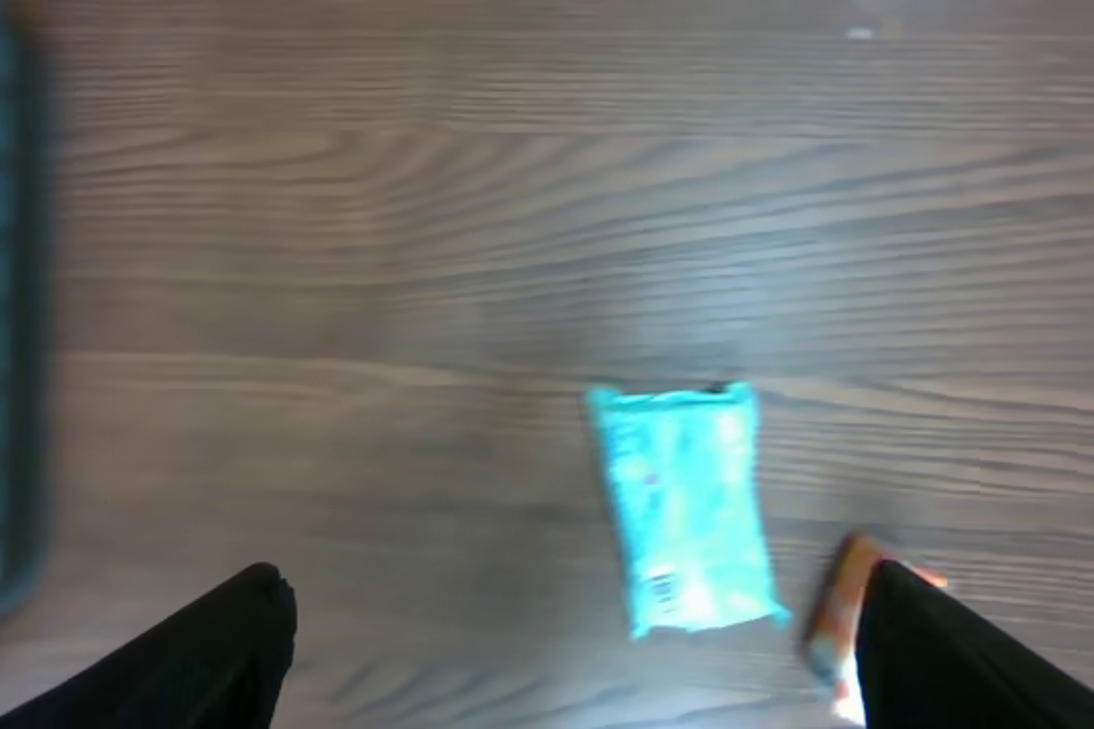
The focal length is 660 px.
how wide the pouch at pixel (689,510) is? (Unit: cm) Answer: Side to side, the width of the pouch at pixel (689,510) is about 6.9 cm.
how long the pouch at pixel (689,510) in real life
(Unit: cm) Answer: Tip to tip, the pouch at pixel (689,510) measures about 11.9 cm.
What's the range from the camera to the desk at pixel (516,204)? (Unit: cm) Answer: The estimated depth of the desk at pixel (516,204) from the camera is 34.9 cm.
